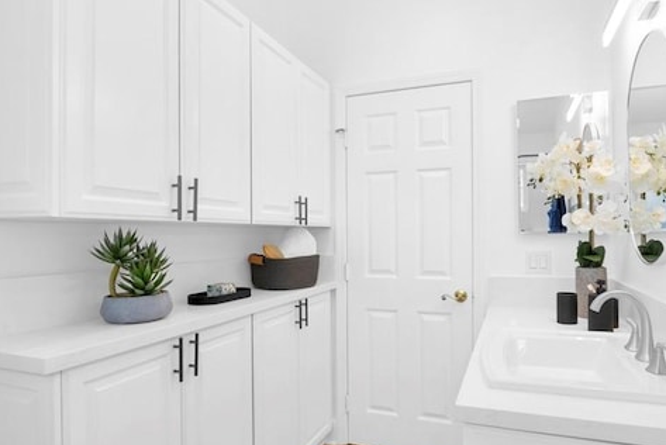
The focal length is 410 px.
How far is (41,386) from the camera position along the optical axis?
1127 millimetres

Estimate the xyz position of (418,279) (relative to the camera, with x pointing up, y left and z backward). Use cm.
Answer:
(-34, -51, -237)

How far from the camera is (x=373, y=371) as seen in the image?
8.07ft

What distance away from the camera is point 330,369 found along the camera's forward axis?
8.23ft

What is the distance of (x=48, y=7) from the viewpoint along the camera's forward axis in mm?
1222

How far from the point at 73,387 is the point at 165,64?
107 cm

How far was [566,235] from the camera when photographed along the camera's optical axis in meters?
2.07

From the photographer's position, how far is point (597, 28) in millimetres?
2073

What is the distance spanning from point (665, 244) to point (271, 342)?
161 centimetres

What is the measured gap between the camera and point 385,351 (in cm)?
243

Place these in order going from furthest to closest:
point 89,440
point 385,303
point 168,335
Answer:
point 385,303
point 168,335
point 89,440

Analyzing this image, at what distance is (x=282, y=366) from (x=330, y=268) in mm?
759

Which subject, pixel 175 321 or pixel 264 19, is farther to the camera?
pixel 264 19

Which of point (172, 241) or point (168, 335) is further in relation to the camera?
point (172, 241)

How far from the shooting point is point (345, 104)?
2625mm

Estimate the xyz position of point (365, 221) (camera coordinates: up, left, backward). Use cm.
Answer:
(0, -21, -253)

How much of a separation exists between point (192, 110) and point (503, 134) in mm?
1584

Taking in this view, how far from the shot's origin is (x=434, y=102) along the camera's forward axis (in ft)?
7.87

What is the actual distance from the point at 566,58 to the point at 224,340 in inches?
86.2

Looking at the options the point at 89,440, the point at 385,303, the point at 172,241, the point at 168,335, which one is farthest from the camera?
the point at 385,303

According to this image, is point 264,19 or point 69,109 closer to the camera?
point 69,109

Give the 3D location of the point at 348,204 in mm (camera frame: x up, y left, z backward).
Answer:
(104, -108, -2578)

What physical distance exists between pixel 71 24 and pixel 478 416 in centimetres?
145
